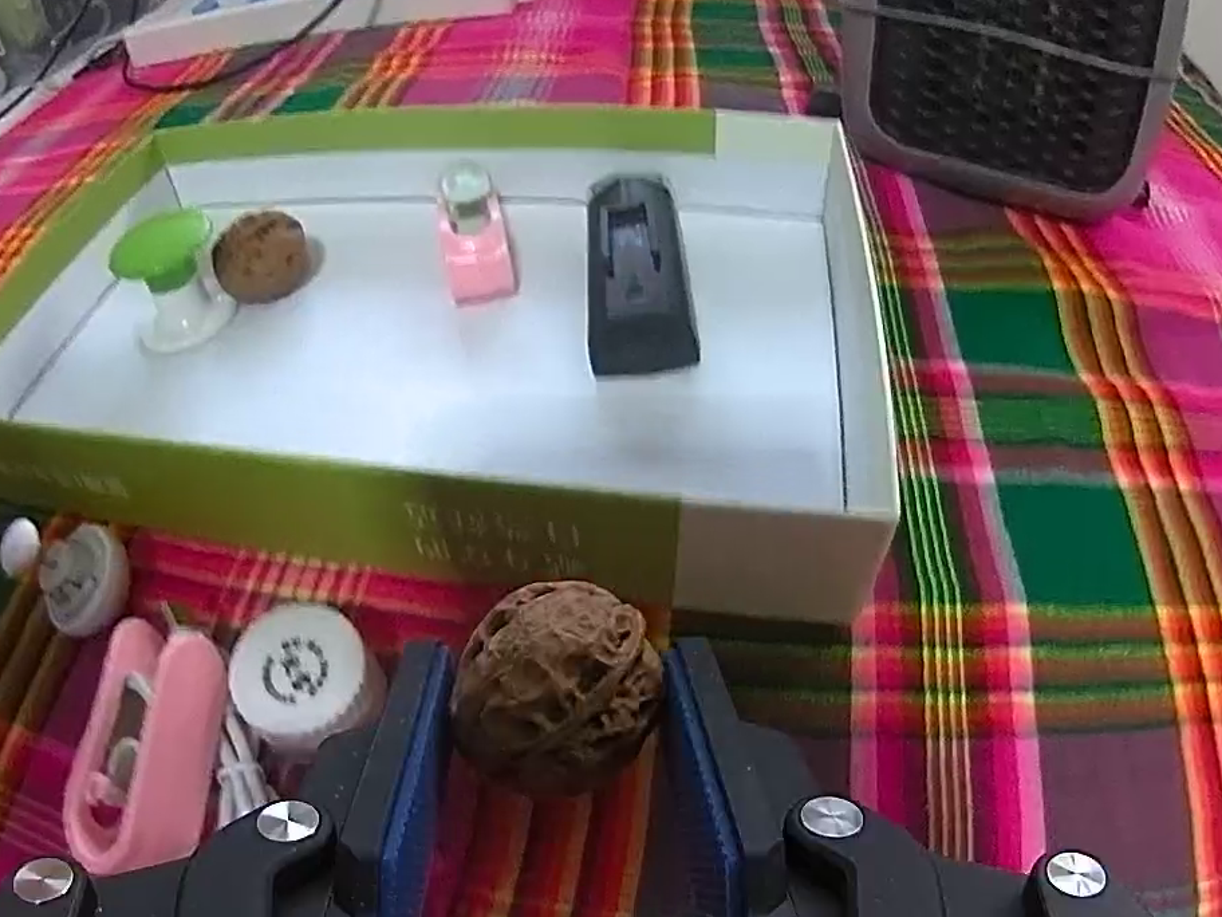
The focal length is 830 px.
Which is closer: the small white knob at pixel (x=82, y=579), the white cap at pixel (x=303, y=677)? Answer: white cap
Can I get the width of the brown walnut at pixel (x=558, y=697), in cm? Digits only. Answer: 2.8
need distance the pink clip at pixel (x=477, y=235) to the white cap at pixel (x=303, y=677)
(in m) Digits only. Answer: 0.128
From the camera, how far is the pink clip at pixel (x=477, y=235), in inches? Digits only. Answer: 8.5
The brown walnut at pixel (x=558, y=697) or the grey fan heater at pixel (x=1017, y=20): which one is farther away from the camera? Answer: grey fan heater
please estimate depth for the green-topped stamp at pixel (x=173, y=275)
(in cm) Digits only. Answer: 21.3
